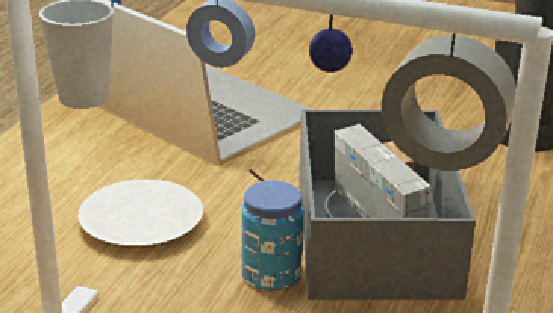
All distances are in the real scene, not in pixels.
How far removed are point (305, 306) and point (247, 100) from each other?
0.57 meters

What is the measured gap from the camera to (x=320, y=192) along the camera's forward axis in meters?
1.52

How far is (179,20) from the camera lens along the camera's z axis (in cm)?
212.3

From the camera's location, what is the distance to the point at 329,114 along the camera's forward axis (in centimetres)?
149.8

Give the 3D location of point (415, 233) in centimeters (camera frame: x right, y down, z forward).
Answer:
(17.0, 9.4, 124.9)

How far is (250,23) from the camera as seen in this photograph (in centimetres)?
96.0

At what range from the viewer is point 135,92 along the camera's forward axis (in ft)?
5.41

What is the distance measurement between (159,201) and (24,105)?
17.37 inches

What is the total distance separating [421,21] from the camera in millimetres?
871

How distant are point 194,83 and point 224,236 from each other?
24.4 centimetres

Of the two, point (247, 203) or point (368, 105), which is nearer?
point (247, 203)

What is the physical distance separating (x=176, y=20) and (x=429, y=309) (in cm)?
104.2

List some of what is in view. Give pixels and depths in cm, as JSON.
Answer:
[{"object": "jar", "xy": [271, 235], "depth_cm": 126.2}, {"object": "cup", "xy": [79, 50], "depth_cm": 96.3}]

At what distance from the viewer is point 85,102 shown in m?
1.00

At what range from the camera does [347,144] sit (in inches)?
53.50

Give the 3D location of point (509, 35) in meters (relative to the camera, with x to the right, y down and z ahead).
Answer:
(0.192, -0.100, 0.849)
